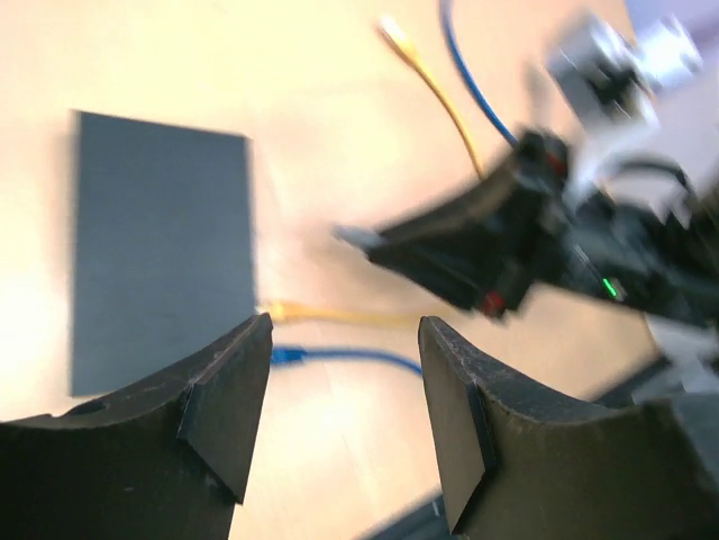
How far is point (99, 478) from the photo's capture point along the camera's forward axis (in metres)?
0.055

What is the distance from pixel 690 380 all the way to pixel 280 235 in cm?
49.6

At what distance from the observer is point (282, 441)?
0.293 m

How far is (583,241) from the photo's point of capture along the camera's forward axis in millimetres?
228

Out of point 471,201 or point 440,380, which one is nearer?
point 440,380

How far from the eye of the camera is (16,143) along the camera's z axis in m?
0.251

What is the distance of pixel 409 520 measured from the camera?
0.327 meters

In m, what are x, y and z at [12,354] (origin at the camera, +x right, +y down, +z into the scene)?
(-0.188, 0.042, 0.234)

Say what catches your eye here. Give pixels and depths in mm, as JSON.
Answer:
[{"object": "tabletop", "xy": [325, 136], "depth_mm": 350}]

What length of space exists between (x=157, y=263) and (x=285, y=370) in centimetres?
10.9

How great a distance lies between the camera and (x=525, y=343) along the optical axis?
0.416 m

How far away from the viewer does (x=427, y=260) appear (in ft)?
0.915

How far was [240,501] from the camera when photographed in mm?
117

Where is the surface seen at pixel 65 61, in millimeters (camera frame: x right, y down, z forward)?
(-185, -134, 271)

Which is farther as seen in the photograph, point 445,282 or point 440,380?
point 445,282

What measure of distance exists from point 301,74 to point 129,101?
131mm

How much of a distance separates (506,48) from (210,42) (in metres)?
0.325

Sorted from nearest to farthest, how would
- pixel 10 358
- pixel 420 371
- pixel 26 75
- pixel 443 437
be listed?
1. pixel 443 437
2. pixel 10 358
3. pixel 26 75
4. pixel 420 371
